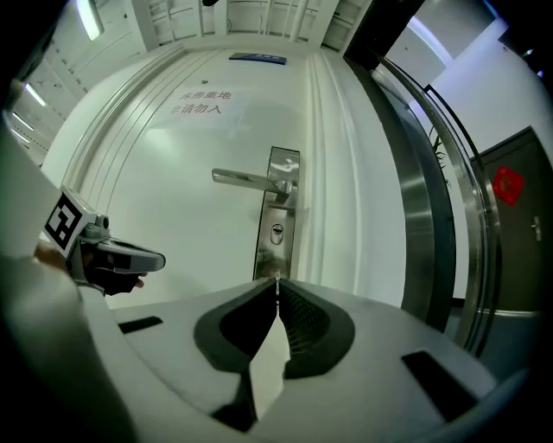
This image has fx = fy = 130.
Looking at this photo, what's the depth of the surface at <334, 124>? Approximately 10.9 inches.
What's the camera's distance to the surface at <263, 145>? Close to 11.4 inches.
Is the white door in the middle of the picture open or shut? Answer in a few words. It is shut.
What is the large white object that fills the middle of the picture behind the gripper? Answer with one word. Door
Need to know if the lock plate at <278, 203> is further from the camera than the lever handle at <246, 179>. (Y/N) Y
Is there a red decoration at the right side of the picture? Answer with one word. Yes
